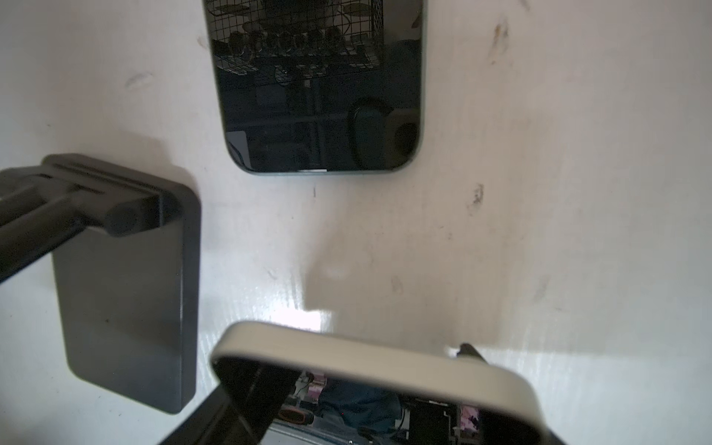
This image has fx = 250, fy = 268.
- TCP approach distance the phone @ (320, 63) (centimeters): 3
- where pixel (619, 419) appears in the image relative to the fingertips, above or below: below
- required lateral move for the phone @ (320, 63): left
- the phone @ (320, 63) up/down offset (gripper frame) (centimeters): 9 up
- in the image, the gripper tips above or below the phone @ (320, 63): below
